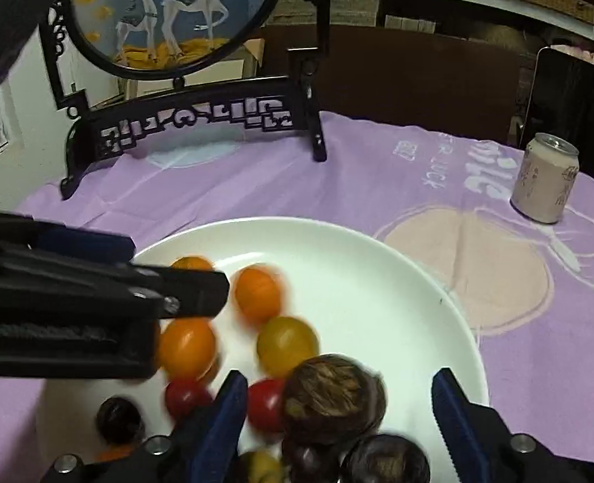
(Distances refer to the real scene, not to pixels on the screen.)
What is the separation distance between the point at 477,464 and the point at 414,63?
1.09 meters

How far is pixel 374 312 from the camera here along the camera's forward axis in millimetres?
220

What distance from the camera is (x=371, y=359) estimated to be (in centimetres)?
19.6

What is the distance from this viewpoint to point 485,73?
0.83 m

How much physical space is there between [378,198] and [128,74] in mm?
374

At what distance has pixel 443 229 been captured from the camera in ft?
0.99

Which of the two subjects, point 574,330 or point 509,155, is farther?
point 509,155

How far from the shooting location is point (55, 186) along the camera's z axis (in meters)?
0.46

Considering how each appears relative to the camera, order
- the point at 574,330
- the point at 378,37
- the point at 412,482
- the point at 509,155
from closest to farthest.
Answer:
the point at 412,482 < the point at 574,330 < the point at 509,155 < the point at 378,37

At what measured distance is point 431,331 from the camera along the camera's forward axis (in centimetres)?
19.2

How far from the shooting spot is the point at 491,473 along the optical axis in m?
0.06

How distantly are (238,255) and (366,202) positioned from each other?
0.15 metres

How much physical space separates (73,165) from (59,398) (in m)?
0.40

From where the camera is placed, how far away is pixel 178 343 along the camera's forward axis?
0.591 ft

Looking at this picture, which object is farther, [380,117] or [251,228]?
[380,117]

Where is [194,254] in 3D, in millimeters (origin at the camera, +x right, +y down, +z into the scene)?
(-78, 8, 258)

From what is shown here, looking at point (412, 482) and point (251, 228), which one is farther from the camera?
point (251, 228)

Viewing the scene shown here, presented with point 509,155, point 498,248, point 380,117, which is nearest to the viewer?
point 498,248

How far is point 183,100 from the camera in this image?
44.3 centimetres

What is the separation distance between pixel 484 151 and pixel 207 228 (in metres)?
0.41

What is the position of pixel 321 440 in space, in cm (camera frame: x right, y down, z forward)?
(0.9, 8.6, 13.4)

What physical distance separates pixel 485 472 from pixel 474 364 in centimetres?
11.5

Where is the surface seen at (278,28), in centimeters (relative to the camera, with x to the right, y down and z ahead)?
(-8.7, -72.3, 102.4)
